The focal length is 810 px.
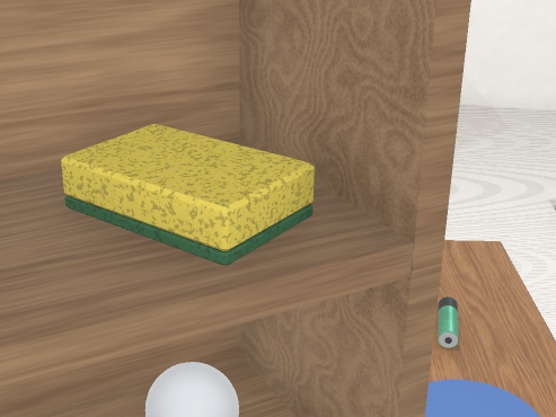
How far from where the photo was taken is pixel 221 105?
47.1 cm

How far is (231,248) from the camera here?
0.335 meters

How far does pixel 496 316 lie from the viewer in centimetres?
63.6

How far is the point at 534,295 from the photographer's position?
7.430 ft

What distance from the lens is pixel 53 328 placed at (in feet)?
0.941

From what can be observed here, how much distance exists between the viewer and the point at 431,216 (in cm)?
35.6

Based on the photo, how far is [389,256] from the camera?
1.158 feet

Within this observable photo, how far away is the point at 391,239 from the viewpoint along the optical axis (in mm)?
360
